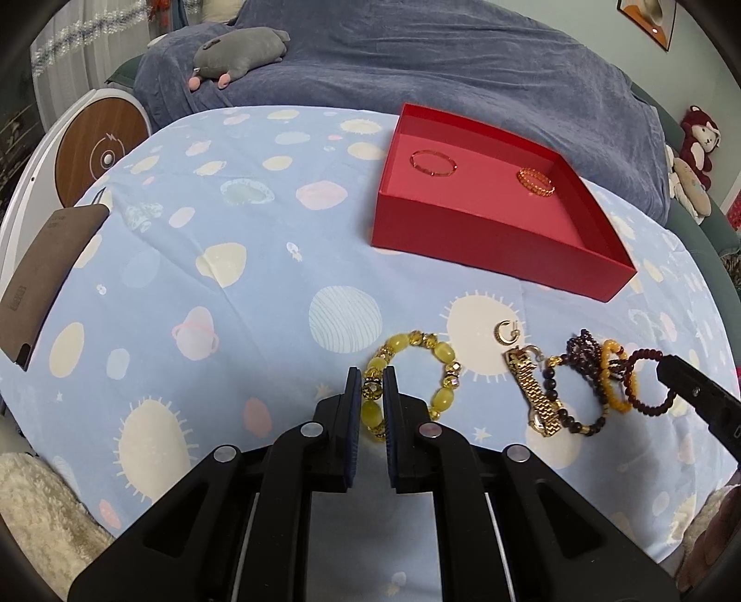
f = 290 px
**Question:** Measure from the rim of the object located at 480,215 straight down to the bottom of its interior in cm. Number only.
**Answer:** 5

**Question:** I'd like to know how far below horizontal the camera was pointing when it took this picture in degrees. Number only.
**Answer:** 55

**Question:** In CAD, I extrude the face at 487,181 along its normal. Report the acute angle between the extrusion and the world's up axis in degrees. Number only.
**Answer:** 1

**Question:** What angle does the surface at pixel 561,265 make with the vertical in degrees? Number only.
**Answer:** 2

